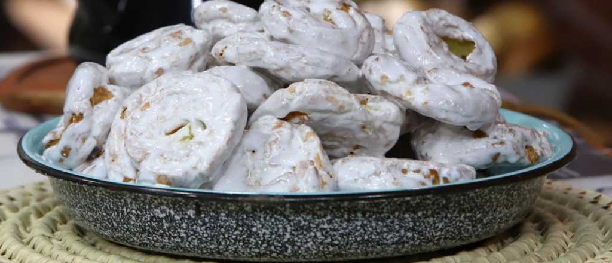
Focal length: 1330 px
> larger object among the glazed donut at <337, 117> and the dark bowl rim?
the dark bowl rim
